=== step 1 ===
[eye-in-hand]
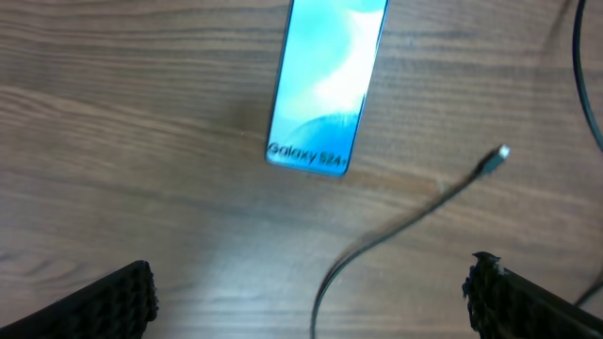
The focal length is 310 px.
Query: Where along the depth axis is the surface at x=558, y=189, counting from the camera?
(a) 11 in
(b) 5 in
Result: a
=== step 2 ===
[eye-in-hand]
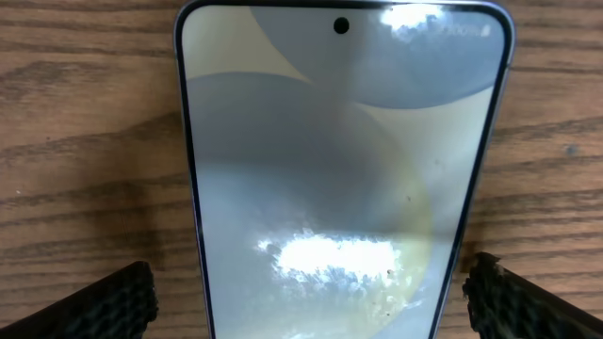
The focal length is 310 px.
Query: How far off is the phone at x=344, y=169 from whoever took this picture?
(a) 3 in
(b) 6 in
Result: a
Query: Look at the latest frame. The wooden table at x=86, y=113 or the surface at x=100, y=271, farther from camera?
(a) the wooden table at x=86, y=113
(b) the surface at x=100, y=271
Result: b
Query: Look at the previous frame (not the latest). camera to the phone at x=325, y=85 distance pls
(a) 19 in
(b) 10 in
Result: b
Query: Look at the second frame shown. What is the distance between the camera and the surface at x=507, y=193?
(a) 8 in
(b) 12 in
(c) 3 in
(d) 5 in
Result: c
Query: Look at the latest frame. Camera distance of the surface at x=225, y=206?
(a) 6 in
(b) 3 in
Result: b
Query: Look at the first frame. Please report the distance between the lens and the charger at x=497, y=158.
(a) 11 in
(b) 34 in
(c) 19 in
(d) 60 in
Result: a
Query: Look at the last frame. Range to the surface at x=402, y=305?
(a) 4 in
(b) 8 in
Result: a
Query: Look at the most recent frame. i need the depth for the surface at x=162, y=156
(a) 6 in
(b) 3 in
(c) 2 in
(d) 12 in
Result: b
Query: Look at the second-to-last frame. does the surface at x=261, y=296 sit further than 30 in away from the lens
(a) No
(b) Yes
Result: a
